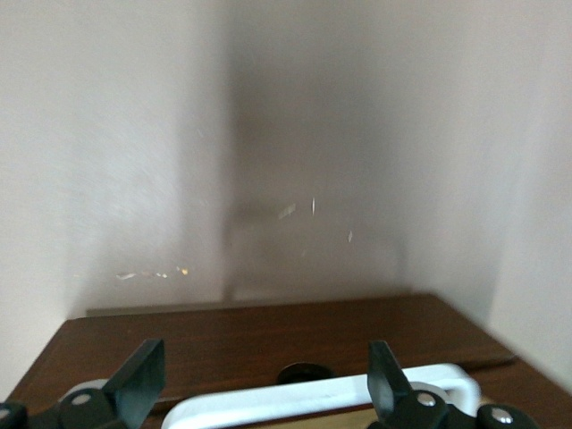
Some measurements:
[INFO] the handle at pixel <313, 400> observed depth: 18 cm
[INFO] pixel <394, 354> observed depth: 25 cm
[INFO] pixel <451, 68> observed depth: 30 cm
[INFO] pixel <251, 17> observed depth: 26 cm
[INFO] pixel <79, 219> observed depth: 27 cm
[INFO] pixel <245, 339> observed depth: 26 cm
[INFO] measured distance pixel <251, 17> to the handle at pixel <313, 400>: 26 cm
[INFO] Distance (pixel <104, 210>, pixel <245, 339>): 15 cm
